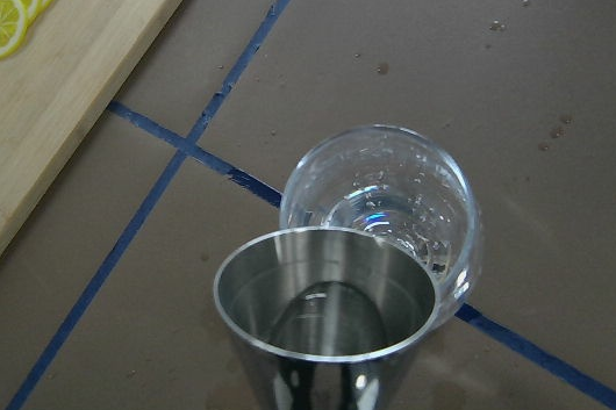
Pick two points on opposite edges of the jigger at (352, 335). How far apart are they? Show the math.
Physical size ~ 5.6 cm
Edge pixels: (231, 335), (423, 335)
Apparent size = 423 - 231 = 192 px
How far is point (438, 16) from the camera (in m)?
0.41
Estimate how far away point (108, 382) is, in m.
0.38
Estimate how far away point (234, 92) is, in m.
0.43
